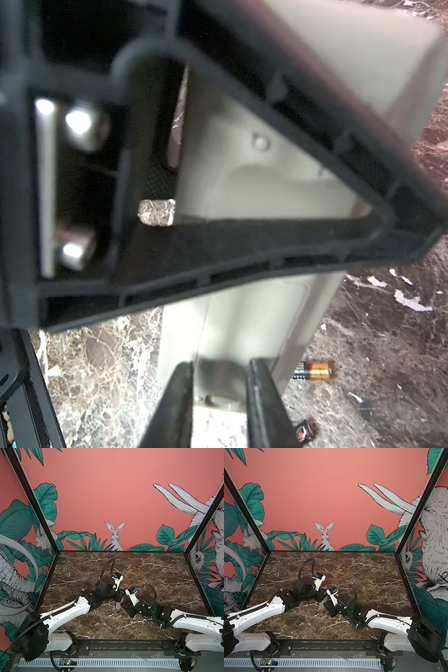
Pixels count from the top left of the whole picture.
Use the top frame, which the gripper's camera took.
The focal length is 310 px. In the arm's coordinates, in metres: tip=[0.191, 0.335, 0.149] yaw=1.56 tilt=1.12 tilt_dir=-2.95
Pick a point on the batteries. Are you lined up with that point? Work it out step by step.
Batteries: at (314, 371)
Going straight down, the gripper lands at: (213, 377)
Error right in the image ≈ 0.016 m
Error up in the image ≈ 0.017 m
Image right, in the arm's axes = (cos(yaw), sin(yaw)) = (cos(1.56), sin(1.56)) = (0.011, 1.000)
Image up, in the arm's axes = (-sin(yaw), cos(yaw)) = (-1.000, 0.011)
Move = error right * image right + error up * image up = 0.016 * (0.011, 1.000) + 0.017 * (-1.000, 0.011) = (-0.017, 0.016) m
Target = tip + move = (0.191, 0.335) + (-0.017, 0.016) = (0.174, 0.351) m
Distance to move = sqrt((-0.017)^2 + 0.016^2) = 0.023 m
Lined up (within 0.02 m)? 0.023 >= 0.02, so no
